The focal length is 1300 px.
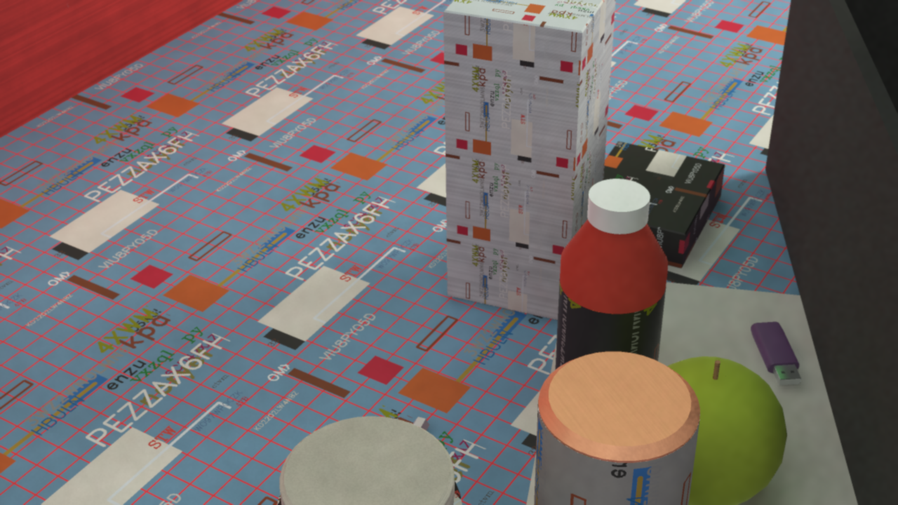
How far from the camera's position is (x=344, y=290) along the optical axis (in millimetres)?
799

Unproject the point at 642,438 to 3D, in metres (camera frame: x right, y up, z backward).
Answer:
(0.076, -0.073, -0.512)

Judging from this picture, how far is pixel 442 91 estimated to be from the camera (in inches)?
39.63

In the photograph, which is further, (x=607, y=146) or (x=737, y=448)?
(x=607, y=146)

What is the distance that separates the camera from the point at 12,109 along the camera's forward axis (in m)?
0.957

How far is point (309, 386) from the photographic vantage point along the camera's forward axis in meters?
0.726

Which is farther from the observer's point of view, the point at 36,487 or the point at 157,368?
the point at 157,368

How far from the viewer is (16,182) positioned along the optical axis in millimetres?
905

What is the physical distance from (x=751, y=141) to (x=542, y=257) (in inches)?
10.49

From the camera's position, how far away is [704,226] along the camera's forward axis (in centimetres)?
84.9

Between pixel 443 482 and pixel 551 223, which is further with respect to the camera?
pixel 551 223

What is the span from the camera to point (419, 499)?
51.0cm

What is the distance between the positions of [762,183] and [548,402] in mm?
417

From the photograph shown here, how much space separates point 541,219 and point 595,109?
0.069 m

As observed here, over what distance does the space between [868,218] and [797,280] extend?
0.525 ft

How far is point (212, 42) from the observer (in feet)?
3.545

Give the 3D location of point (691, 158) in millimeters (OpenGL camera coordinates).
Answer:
(162, 63, -870)

